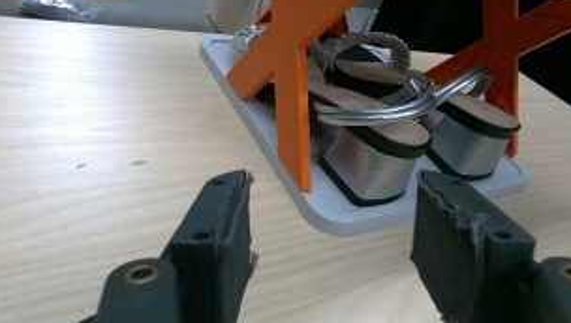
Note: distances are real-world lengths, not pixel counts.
Euclidean distance pixel column 224, row 61 to pixel column 46, row 153: 181 mm
pixel column 528, row 213 distance from pixel column 102, row 55: 385 mm
deeper of pixel column 224, row 61 and pixel column 446, row 267: pixel column 224, row 61
pixel column 528, row 213 camera distance: 334 mm
measured depth of pixel column 228, row 224: 79 mm
